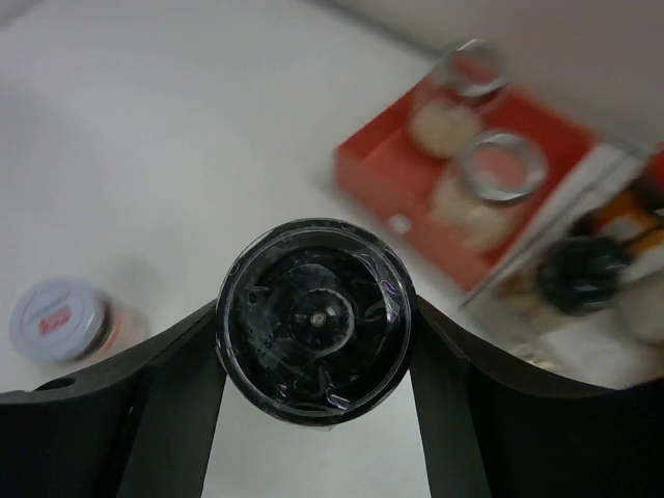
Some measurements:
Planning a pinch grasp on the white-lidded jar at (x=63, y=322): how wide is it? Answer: 2.3 inches
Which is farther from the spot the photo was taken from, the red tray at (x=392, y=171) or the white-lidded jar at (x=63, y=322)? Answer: The red tray
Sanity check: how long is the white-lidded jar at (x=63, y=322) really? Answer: 4.1 inches
